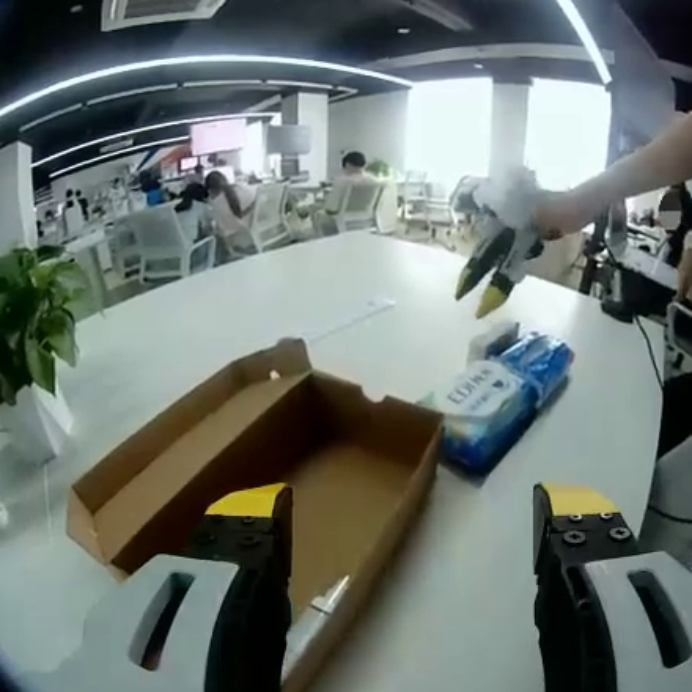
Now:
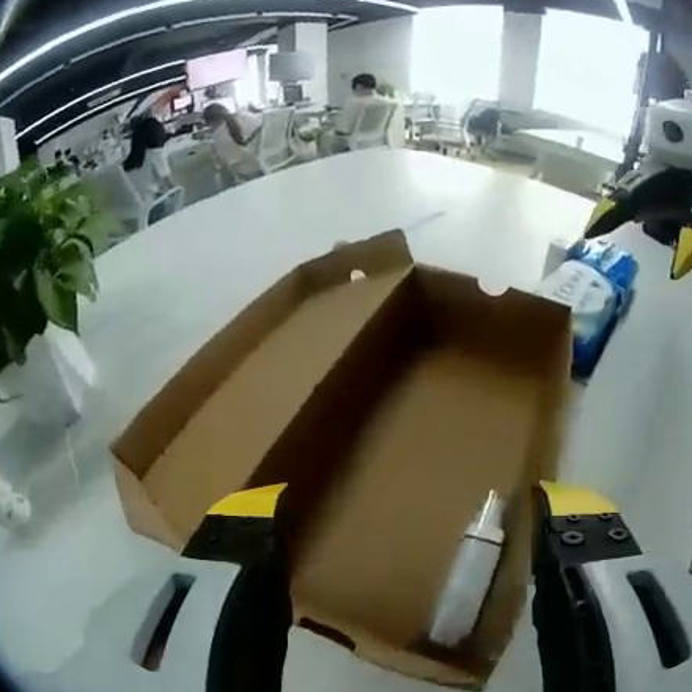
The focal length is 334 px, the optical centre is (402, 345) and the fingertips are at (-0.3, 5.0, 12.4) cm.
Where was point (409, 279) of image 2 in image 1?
[304, 383]
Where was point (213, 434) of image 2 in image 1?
[143, 491]
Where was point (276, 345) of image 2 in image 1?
[204, 429]
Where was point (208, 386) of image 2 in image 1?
[150, 453]
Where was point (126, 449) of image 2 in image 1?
[84, 490]
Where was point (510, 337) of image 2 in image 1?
[389, 439]
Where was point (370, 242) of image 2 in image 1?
[282, 348]
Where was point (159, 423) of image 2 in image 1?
[110, 476]
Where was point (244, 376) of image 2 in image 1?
[178, 448]
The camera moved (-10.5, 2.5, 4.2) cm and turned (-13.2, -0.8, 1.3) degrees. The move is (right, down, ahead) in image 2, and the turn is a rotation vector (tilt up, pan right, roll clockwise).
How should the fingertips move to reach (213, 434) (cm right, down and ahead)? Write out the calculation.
Match in image 1: (143, 491)
Lens distortion: too large to triangulate
Depth: about 22.0 cm
Right of the camera: about -14.6 cm
Down from the camera: about 6.9 cm
From the fingertips = (right, down, depth) - fingertips = (-14.6, 6.9, 22.0) - (-0.3, 5.0, 12.4) = (-14.3, 1.9, 9.6) cm
Is that point where the fingertips would close? no
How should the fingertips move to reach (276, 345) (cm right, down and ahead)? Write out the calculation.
Match in image 1: (204, 429)
Lens distortion: too large to triangulate
Depth: about 30.9 cm
Right of the camera: about -12.4 cm
Down from the camera: about 0.0 cm
From the fingertips = (right, down, depth) - fingertips = (-12.4, 0.0, 30.9) - (-0.3, 5.0, 12.4) = (-12.1, -5.0, 18.5) cm
Is that point where the fingertips would close? no
